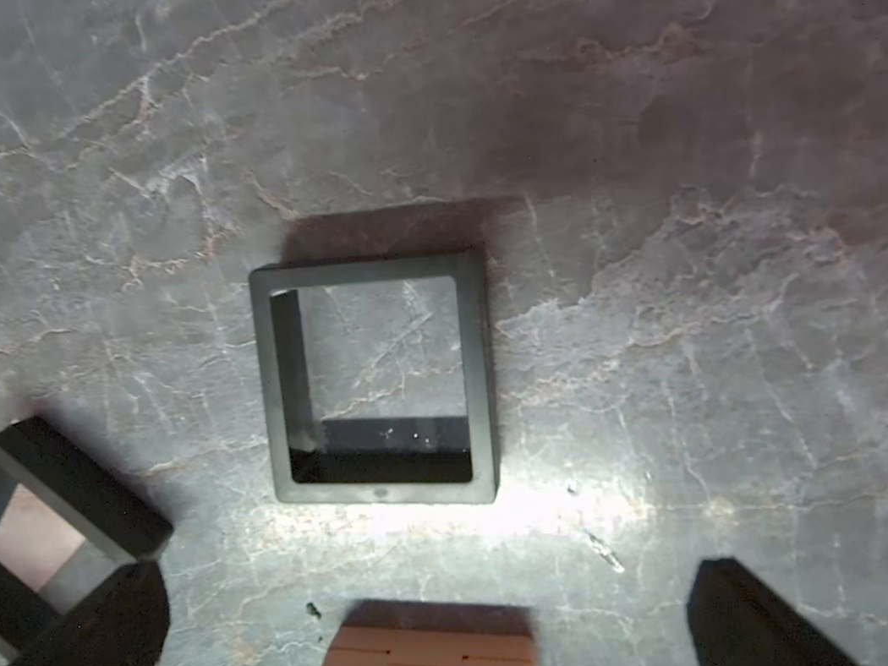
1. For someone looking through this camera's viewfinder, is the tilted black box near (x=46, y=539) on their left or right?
Left.
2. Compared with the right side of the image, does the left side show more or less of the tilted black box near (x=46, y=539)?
More.
